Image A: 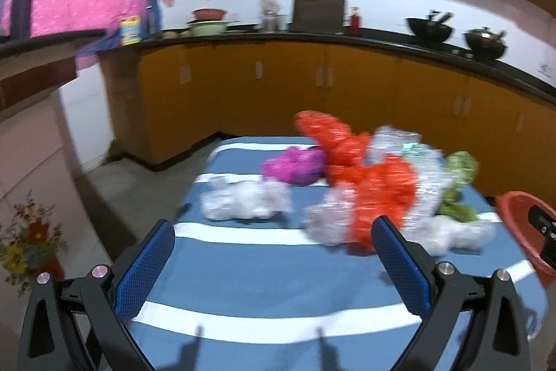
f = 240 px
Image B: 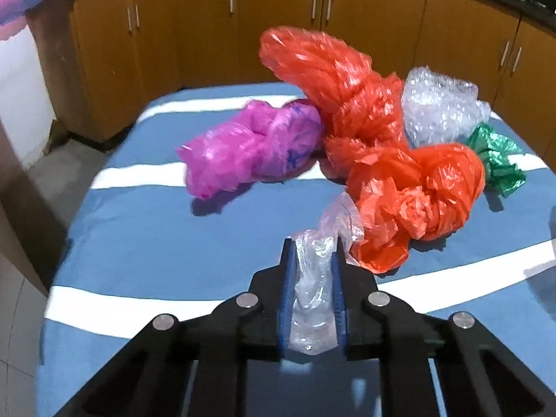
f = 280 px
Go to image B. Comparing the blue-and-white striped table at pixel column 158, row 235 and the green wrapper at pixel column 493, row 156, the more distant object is the green wrapper.
